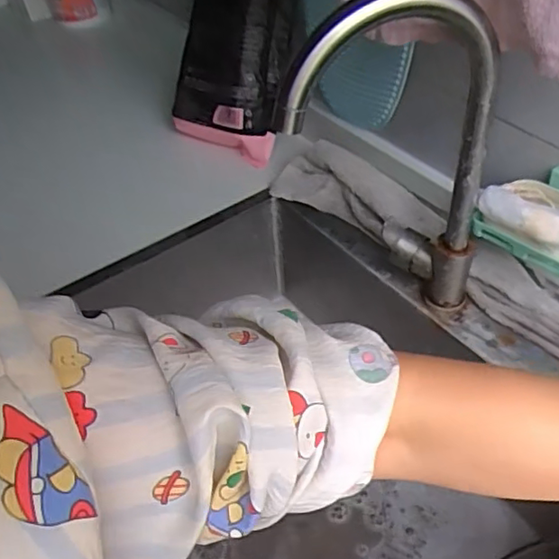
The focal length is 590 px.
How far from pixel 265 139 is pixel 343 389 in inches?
24.49

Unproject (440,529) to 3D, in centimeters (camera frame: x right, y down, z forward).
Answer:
(18.4, 28.6, 64.9)

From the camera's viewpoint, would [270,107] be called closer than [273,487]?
No

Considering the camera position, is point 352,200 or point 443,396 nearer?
point 443,396

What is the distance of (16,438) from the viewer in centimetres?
17.2

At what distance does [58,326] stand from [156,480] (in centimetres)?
6.5

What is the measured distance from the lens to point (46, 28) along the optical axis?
49.05 inches

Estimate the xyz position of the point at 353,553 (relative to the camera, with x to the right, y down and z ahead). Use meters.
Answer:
(0.083, 0.305, 0.636)

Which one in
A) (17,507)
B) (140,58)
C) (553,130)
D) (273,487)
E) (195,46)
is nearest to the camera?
(17,507)

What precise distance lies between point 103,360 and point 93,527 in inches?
2.18

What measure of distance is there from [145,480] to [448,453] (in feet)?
0.479

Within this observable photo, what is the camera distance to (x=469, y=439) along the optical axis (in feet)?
0.887

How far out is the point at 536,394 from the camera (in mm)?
273

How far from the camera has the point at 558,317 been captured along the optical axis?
599 mm

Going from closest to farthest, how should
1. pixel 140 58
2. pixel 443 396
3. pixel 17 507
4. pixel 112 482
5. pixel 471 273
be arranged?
pixel 17 507, pixel 112 482, pixel 443 396, pixel 471 273, pixel 140 58

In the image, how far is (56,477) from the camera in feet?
0.581

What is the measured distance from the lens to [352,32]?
0.403 m

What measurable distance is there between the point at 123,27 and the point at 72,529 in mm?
1255

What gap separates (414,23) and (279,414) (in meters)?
0.373

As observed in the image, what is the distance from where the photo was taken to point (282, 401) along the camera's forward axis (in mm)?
224

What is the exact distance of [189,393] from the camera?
207 mm

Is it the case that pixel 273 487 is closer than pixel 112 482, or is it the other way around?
pixel 112 482

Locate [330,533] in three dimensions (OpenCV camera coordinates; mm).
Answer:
(58, 287, 647)
